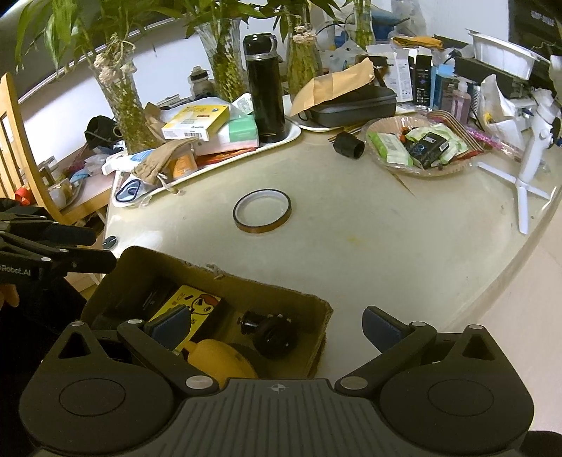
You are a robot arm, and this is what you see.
pixel (x=123, y=295) distance from lens	0.267 m.
farther object (pixel (x=369, y=72) | pixel (x=344, y=238))	Pixel (x=369, y=72).
distance between pixel (x=82, y=187) and pixel (x=231, y=183)	0.716 m.
pixel (x=82, y=187) z distance from camera	0.761 m.
